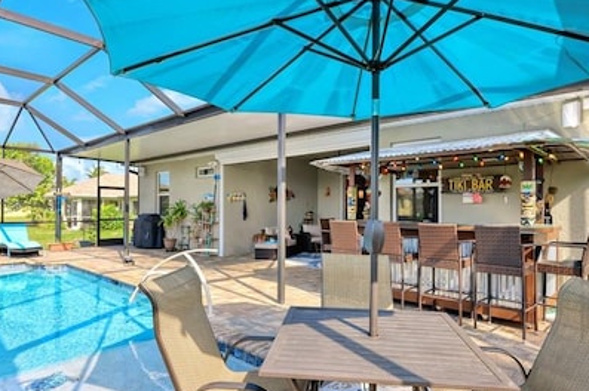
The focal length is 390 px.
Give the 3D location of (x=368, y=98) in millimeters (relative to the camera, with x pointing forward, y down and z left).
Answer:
(3267, -812, -622)

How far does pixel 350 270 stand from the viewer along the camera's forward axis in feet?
11.2

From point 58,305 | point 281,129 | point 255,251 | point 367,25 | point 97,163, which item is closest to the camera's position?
point 367,25

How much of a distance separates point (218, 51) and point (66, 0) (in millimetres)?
4148

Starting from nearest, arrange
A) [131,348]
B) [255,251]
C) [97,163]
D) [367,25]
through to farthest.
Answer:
[367,25]
[131,348]
[255,251]
[97,163]

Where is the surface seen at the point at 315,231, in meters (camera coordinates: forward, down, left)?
(11.75, 1.12, -0.63)

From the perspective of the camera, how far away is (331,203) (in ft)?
39.1

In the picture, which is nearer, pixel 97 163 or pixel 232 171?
pixel 232 171

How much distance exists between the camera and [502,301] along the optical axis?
508 centimetres

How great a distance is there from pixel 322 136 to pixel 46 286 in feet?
23.0

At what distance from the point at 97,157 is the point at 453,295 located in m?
13.9

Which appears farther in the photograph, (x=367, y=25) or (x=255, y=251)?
(x=255, y=251)

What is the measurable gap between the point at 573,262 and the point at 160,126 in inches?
332

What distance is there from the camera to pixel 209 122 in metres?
8.51

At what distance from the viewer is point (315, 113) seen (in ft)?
10.9

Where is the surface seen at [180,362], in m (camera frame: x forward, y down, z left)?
(2.20, 0.97, 0.66)

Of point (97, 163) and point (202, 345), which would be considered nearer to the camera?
point (202, 345)

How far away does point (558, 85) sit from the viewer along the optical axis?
9.02 ft

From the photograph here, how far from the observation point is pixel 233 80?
2794mm

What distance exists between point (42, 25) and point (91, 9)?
5.24m

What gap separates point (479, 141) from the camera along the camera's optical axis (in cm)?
583

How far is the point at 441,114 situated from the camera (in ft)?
22.7

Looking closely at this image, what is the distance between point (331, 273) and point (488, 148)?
3254 mm
